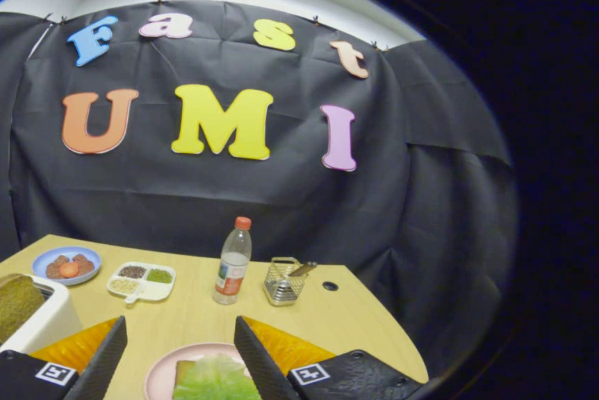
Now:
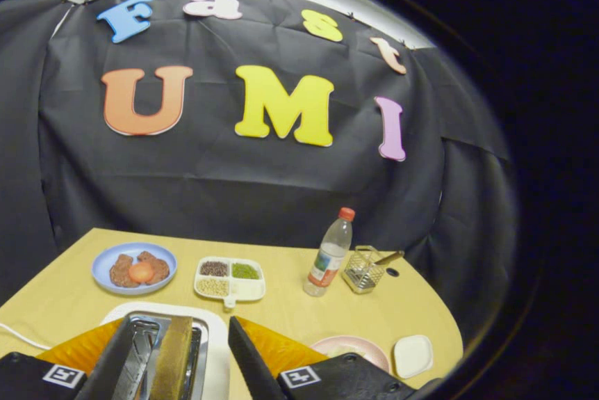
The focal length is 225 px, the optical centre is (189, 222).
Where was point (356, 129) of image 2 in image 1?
[298, 140]
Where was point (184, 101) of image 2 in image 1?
[128, 122]
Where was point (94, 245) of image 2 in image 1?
[41, 247]
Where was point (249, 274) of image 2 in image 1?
[162, 278]
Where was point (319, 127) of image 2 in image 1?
[255, 141]
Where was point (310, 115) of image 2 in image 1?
[246, 129]
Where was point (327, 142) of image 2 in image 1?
[263, 155]
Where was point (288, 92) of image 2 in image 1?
[224, 108]
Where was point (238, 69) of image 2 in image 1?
[177, 89]
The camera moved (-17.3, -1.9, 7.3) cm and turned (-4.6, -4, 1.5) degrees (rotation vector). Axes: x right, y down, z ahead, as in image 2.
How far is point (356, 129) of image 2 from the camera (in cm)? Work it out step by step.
In image 1: (298, 140)
Lens distortion: too large to triangulate
Depth by eye ≈ 57.8 cm
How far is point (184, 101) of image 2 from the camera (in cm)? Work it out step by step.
In image 1: (128, 122)
Lens distortion: too large to triangulate
Depth by eye ≈ 64.5 cm
